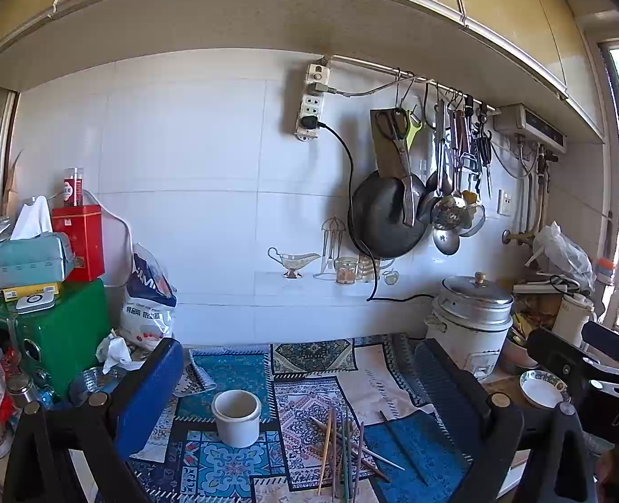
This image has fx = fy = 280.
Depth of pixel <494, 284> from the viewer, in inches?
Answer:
~27.1 in
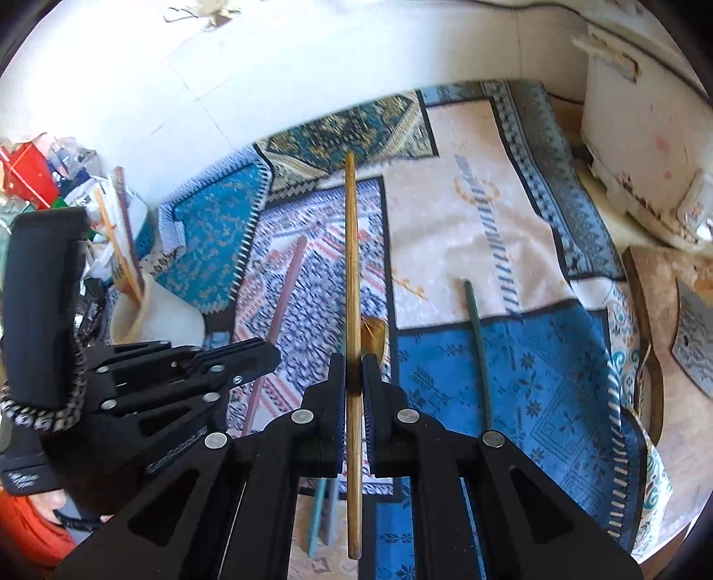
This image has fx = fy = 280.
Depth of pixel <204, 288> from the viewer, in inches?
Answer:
~13.1 in
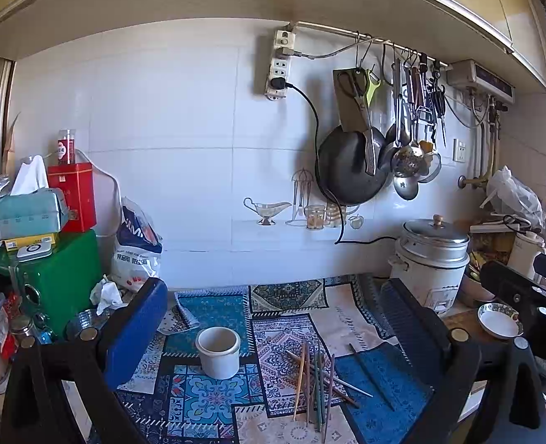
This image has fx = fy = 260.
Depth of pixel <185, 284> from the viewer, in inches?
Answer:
~29.6 in
